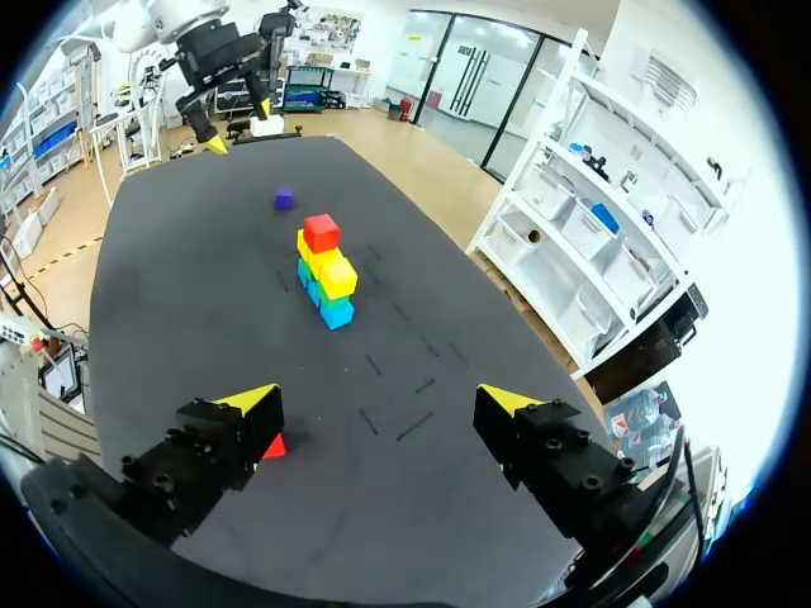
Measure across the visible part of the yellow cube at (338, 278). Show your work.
Physical size ≈ 3.9 cm
Endpoints: (331, 264), (347, 296)
Size in pixels = √((347 - 331)² + (296 - 264)²) = 36 px
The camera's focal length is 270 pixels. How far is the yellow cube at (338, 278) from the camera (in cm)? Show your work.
Distance from the camera = focal length × physical size / size in pixels = 270 × 3.9 / 36 = 29.2 cm
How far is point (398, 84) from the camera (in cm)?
352.9
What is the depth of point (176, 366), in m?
0.238
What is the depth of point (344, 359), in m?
0.316
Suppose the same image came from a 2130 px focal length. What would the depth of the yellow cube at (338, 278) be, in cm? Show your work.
Distance from the camera = focal length × physical size / size in pixels = 2130 × 3.9 / 36 = 230.8 cm
